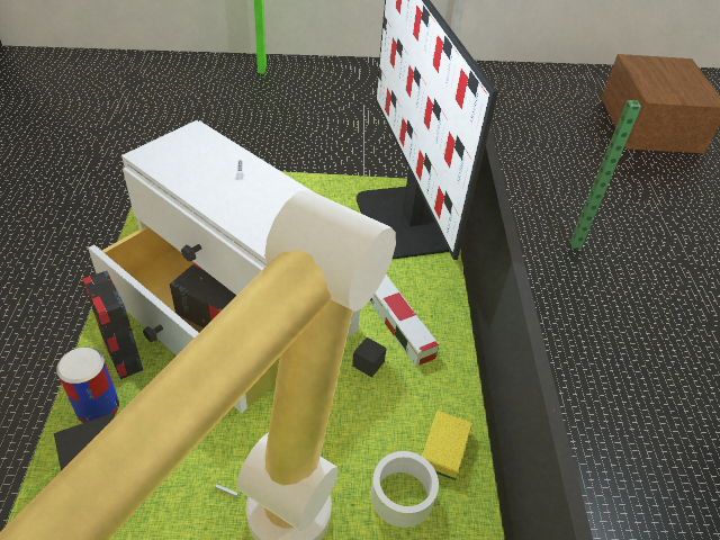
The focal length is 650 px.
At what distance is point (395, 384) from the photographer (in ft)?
3.637

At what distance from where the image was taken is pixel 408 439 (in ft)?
3.397

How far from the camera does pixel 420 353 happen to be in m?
1.112

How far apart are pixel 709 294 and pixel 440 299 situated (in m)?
1.860

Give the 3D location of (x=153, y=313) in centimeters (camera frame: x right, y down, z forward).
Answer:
(-34.2, 7.2, 107.1)

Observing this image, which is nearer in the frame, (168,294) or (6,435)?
(168,294)

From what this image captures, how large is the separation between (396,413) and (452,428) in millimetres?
99

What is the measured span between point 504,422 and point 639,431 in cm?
130.1

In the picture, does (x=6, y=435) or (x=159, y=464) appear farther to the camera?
(x=6, y=435)

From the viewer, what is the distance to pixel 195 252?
3.415 ft

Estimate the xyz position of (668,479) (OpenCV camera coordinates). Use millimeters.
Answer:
(969, 658, 2026)

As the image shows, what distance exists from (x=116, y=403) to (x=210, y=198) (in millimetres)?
358

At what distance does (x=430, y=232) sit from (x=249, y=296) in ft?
2.691

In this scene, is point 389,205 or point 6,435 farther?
point 6,435

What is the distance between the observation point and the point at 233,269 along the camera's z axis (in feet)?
3.315

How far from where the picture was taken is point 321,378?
2.341ft

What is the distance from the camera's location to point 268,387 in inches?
41.97

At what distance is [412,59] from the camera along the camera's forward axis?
1.203 meters

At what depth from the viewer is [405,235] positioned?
1.363 metres

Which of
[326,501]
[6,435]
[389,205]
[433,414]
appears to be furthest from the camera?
[6,435]

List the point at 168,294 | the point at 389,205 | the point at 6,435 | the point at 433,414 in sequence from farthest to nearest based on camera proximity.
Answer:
the point at 6,435, the point at 389,205, the point at 168,294, the point at 433,414

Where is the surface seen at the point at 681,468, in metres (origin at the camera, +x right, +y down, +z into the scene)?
(1.023, 0.632, 2.057)

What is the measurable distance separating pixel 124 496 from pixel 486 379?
2.623 feet
